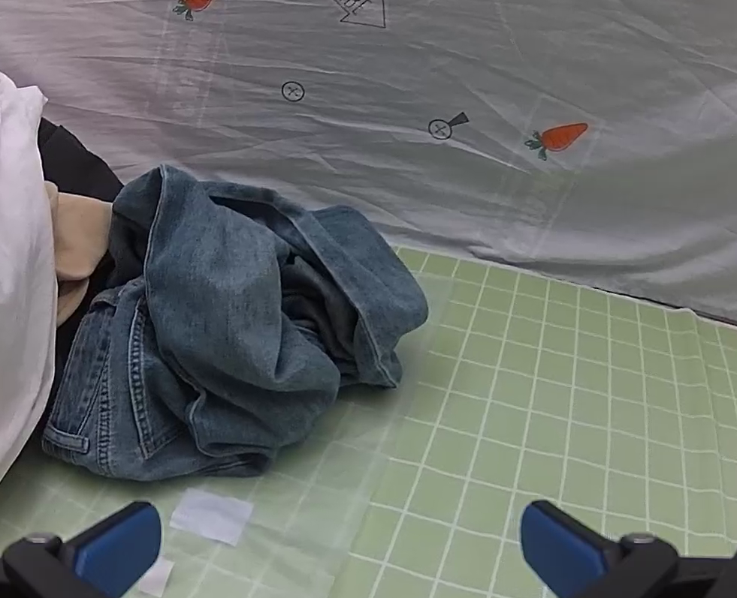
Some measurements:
Operator: Tell which is farther away: the pale green mat located at 597,418 or the spot at 263,48.
Robot: spot at 263,48
Operator: Estimate the camera's range to the creased light grey sheet located at 409,73. I need it in millimetres. Roughly is fine. Digits only.
Robot: 625
Operator: How far away from the viewer does the spot at 476,370 sit? I need it in millimetres. Roughly is fine. Digits only.
Robot: 523
Operator: Which of the two, the spot at 735,423 or the spot at 553,234, is further from the camera?
Robot: spot at 553,234
